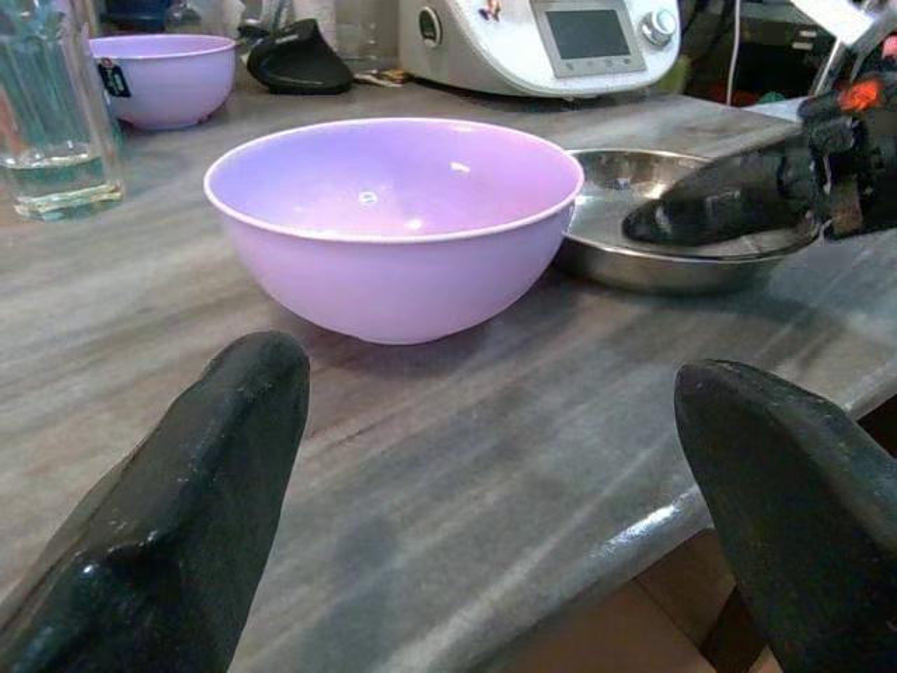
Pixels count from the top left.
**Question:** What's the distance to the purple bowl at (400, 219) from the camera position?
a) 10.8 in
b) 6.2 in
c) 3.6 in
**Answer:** a

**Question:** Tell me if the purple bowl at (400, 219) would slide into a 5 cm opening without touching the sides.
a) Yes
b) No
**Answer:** b

